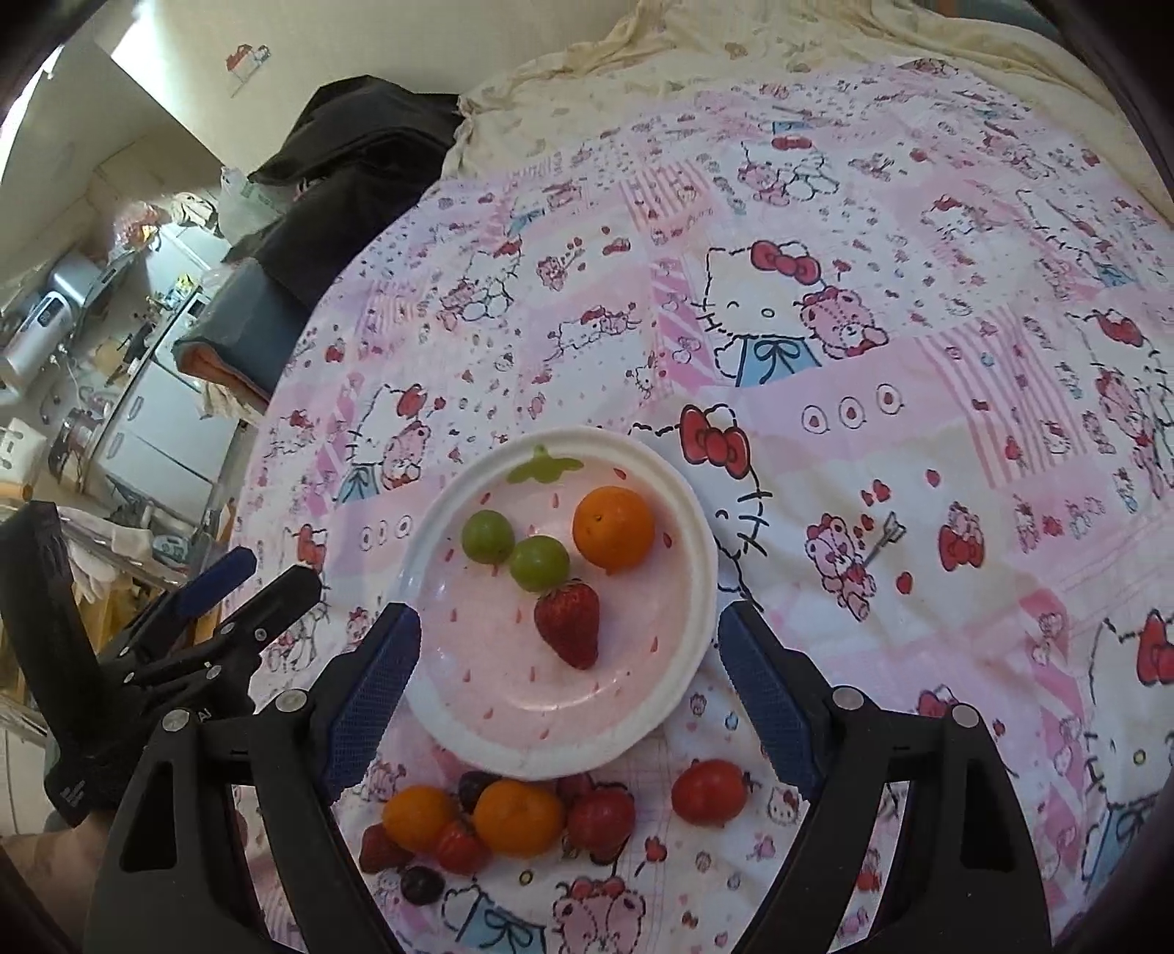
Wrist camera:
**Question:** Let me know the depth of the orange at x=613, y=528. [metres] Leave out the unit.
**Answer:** 0.219

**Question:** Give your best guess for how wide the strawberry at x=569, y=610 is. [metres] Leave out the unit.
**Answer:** 0.031

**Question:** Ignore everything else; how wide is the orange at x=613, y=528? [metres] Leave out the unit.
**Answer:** 0.042

